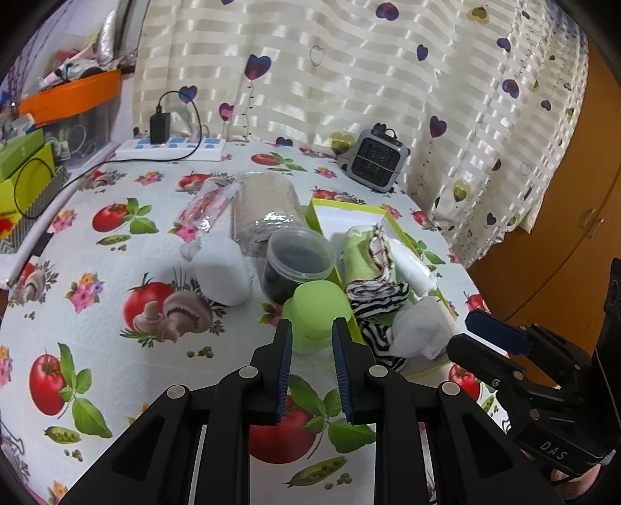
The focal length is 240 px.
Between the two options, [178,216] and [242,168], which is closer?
[178,216]

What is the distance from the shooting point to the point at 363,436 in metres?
0.178

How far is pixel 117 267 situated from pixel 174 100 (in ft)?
1.441

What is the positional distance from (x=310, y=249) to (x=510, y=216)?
0.936 m

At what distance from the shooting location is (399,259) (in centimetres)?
30.1

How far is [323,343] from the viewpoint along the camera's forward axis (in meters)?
0.206

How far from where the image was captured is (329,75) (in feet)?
1.444

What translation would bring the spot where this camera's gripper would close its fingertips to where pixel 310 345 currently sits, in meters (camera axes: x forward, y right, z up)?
(0.074, 0.001, -0.038)

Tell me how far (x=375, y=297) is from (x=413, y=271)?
0.078 metres

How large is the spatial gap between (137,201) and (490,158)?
951mm

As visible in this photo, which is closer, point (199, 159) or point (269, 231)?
point (269, 231)

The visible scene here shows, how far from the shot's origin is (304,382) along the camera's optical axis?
20.5 cm

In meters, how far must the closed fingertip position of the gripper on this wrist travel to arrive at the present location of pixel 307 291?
0.074

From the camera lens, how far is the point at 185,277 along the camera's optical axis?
244 mm

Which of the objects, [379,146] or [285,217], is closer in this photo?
[285,217]

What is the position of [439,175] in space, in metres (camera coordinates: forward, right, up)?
(0.585, 0.375, 0.257)

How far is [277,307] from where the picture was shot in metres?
0.254

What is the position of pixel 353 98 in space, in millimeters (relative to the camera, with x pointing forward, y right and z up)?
(498, 111, 423)

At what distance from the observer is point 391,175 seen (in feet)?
1.659

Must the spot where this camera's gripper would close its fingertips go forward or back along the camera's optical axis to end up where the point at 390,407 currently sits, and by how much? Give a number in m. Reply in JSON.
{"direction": "back", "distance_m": 0.071}

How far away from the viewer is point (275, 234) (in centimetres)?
24.0

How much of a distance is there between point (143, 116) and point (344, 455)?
30.40 inches

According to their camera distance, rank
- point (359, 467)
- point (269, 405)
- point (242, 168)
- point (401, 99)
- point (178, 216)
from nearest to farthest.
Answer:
point (269, 405) → point (359, 467) → point (178, 216) → point (242, 168) → point (401, 99)

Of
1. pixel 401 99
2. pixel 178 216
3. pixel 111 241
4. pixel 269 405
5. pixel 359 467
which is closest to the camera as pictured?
pixel 269 405

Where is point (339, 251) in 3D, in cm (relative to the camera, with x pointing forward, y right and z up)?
(34.3, 4.2, 1.8)

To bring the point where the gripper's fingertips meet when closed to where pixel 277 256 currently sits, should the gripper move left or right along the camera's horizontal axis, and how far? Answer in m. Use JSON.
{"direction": "left", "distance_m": 0.030}

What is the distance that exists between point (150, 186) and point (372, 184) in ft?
1.556
